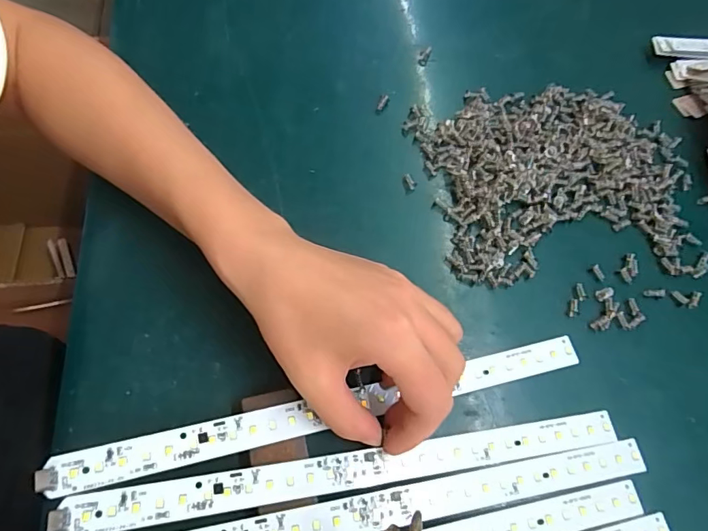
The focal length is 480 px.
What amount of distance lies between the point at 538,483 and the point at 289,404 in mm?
139

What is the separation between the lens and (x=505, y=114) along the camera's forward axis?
0.353m

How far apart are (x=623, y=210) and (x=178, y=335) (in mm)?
304

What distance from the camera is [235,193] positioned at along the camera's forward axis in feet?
0.835

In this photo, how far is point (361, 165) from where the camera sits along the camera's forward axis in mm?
341

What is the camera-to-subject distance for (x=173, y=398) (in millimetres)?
260

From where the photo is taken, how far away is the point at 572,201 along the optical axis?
332 millimetres

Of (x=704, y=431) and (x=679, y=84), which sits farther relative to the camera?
(x=679, y=84)

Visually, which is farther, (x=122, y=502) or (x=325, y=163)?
(x=325, y=163)

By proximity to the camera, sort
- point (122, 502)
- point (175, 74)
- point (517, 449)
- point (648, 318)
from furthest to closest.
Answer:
point (175, 74) > point (648, 318) > point (517, 449) > point (122, 502)

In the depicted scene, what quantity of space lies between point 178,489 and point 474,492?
148 millimetres

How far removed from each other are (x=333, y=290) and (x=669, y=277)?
0.784 ft

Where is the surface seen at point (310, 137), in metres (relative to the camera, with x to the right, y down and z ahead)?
(-0.032, -0.091, 0.343)

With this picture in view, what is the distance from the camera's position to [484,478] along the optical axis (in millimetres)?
252

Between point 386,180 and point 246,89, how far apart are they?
125 mm

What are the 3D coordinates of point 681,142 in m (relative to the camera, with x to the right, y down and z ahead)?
(0.242, -0.091, 0.362)

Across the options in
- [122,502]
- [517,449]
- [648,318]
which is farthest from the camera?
[648,318]

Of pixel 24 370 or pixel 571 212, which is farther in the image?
pixel 24 370

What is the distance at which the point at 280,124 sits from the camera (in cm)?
33.9

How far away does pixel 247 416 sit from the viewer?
9.42 inches

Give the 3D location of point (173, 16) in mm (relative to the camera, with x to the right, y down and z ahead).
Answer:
(-146, -202, 387)

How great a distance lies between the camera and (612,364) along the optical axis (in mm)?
291

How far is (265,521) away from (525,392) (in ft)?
0.521
